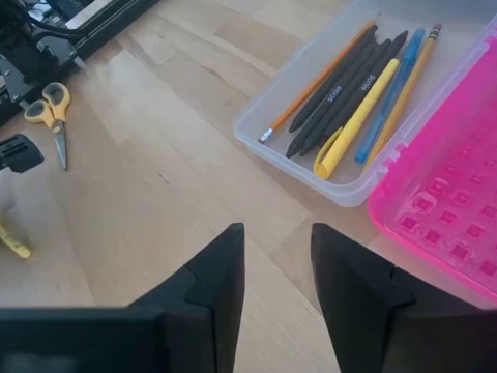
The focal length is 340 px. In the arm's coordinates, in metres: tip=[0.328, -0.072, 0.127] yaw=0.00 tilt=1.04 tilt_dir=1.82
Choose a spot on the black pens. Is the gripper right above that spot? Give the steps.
Black pens: pixel (340, 88)
Spot straight below the gripper: (348, 330)
Gap right in the picture ≈ 0.028 m, ignoring height (the point only appears left of the landing spot because of the viewpoint)
Gap up in the picture ≈ 0.204 m
Picture right, in the arm's axes = (cos(yaw), sin(yaw)) = (cos(0.00), sin(0.00)) = (1.000, 0.000)
Picture up, in the arm's axes = (-sin(yaw), cos(yaw)) = (0.000, 1.000)
Move = gap right * picture right + gap up * picture up = 0.028 * (1.000, 0.000) + 0.204 * (0.000, 1.000) = (0.028, 0.204) m
New position = tip + move = (0.328, -0.072) + (0.028, 0.204) = (0.356, 0.132) m
Distance to move = sqrt(0.028^2 + 0.204^2) = 0.206 m
Lined up (within 0.02 m)? 0.206 >= 0.02, so no
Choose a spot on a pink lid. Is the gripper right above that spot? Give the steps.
Pink lid: pixel (479, 197)
Spot straight below the gripper: (348, 330)
Gap right in the picture ≈ 0.098 m
Gap up in the picture ≈ 0.074 m
Picture right, in the arm's axes = (cos(yaw), sin(yaw)) = (cos(0.00), sin(0.00)) = (1.000, 0.000)
Picture up, in the arm's axes = (-sin(yaw), cos(yaw)) = (0.000, 1.000)
Move = gap right * picture right + gap up * picture up = 0.098 * (1.000, 0.000) + 0.074 * (0.000, 1.000) = (0.098, 0.074) m
New position = tip + move = (0.328, -0.072) + (0.098, 0.074) = (0.426, 0.002) m
Distance to move = sqrt(0.098^2 + 0.074^2) = 0.123 m
Lined up (within 0.02 m)? 0.123 >= 0.02, so no
